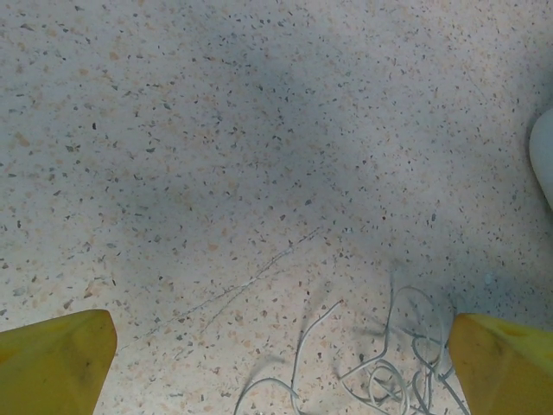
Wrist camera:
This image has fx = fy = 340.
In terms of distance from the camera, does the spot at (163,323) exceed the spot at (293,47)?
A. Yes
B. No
B

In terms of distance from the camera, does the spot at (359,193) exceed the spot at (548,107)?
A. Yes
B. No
B

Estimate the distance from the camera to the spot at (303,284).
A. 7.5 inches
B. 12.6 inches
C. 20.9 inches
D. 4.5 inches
A

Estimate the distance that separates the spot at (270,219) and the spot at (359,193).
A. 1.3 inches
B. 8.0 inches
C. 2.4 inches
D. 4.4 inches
C

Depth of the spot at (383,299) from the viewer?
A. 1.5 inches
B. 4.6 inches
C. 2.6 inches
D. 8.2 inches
D

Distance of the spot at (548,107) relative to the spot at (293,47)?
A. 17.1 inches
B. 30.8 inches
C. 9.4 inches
C

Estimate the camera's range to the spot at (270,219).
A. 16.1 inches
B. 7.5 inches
B

